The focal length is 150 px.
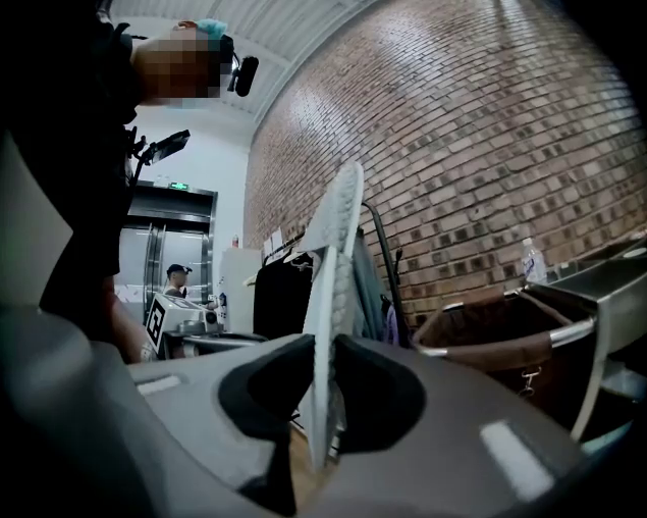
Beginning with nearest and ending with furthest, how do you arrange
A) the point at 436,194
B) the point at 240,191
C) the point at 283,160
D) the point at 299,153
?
the point at 436,194 < the point at 299,153 < the point at 283,160 < the point at 240,191

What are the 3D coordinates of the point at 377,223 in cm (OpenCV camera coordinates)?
(18.8, -12.3, 51.4)

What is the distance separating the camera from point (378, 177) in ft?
2.445

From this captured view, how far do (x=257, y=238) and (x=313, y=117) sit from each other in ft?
5.271

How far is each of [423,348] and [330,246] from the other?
254mm

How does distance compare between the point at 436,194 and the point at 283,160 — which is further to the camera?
the point at 283,160

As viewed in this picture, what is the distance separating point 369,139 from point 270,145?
198.7 cm

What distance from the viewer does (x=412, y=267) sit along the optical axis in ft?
2.017

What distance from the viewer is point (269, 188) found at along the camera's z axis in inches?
72.27

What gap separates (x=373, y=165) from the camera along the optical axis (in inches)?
30.19

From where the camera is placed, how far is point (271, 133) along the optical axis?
211.5 centimetres

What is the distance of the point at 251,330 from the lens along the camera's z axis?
4.921 ft

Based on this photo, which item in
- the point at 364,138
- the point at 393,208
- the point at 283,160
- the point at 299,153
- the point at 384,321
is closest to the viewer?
the point at 384,321

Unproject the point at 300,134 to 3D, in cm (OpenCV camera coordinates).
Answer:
(-25.9, -135.7, 140.4)

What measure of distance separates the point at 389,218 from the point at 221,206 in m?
2.892

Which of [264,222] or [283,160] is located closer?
[283,160]

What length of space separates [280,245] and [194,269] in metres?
1.850

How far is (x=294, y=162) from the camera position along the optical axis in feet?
4.632

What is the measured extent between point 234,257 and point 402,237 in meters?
1.671

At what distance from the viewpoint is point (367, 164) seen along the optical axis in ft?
2.614

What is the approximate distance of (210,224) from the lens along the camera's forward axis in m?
2.266

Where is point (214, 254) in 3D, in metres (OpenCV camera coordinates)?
(-1.789, -0.079, 2.234)

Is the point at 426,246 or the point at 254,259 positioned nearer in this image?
the point at 426,246
